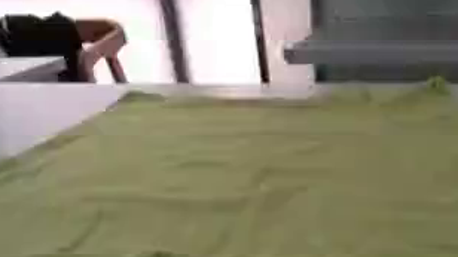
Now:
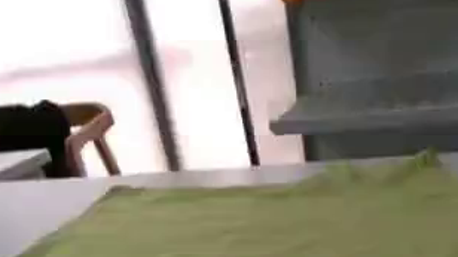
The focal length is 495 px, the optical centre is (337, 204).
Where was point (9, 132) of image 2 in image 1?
[20, 42]
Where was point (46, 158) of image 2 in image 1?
[61, 65]
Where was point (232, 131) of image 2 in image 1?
[245, 61]
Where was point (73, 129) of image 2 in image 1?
[85, 46]
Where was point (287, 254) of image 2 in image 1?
[296, 157]
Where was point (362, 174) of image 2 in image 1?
[372, 95]
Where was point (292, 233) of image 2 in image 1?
[301, 140]
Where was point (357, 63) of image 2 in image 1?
out of view
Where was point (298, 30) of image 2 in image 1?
out of view
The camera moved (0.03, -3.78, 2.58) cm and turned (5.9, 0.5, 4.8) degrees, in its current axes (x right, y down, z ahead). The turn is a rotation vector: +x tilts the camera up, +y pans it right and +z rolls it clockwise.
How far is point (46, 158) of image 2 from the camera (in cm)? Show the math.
Match in image 1: (61, 65)
Lens distortion: small
With the camera's turn undone = (61, 65) rotated by (-5.9, -0.5, -4.8) degrees = (53, 141)
Shift in y = 141 - 158 = -17 px
Pixels from centre = 141 - 204 = -63 px
Depth = (focal length · move down - pixels from centre · move ahead) / shift = (495 · (-3.78) - (-63) · 2.58) / (-17) = (-1871.1 - (-162.54)) / (-17) = -1708.56 / (-17) = 100.5 cm
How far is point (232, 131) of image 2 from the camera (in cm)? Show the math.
Match in image 1: (245, 61)
Lens distortion: small
With the camera's turn undone = (245, 61) rotated by (-5.9, -0.5, -4.8) degrees = (233, 123)
Shift in y = 123 - 131 = -8 px, too small to triangulate
Estimated depth ≈ 194.9 cm
